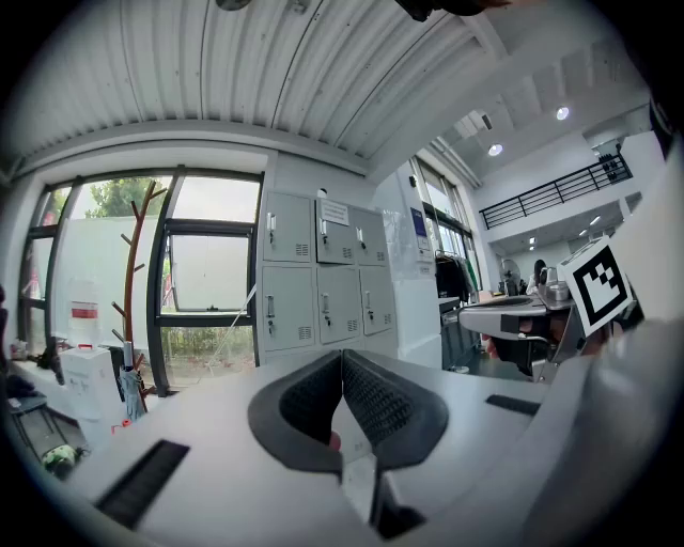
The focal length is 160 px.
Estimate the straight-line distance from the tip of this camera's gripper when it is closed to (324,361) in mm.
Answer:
26

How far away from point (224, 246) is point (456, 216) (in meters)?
5.93

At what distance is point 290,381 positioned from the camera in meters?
0.07

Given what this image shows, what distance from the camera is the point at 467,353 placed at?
151.7cm

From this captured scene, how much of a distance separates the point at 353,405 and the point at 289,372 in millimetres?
50

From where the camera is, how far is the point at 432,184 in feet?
13.06

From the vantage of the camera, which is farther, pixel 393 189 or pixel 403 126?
pixel 393 189

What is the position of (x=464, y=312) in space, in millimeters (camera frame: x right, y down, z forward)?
(148, 50, 164)

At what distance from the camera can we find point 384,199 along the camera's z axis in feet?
6.84

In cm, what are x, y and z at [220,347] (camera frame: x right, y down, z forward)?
(-109.6, 70.3, 119.9)

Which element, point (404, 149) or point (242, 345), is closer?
point (242, 345)

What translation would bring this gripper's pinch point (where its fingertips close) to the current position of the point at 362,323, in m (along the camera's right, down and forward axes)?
(0.131, 0.278, 0.881)

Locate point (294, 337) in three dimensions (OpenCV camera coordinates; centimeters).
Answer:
(-23.9, 34.1, 78.3)

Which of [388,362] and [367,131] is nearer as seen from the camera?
[388,362]

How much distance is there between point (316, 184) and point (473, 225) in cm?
587.1

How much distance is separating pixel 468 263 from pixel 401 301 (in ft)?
7.50

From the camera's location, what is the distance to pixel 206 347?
1.14 metres

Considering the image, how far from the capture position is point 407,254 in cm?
150.4

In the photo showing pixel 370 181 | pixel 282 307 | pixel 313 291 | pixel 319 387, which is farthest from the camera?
pixel 370 181

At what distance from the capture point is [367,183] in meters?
1.99

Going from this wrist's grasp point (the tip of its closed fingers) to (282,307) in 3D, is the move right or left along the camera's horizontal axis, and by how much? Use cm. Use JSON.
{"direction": "left", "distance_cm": 30.3}

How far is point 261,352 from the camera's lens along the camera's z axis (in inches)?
27.22

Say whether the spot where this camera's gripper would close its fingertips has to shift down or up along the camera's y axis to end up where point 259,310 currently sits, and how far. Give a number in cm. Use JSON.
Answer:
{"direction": "down", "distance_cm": 13.9}

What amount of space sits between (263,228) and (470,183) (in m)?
7.76

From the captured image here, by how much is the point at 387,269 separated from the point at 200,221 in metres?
1.72

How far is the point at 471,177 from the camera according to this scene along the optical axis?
187.07 inches

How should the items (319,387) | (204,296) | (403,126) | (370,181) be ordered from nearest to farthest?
(319,387) → (204,296) → (403,126) → (370,181)
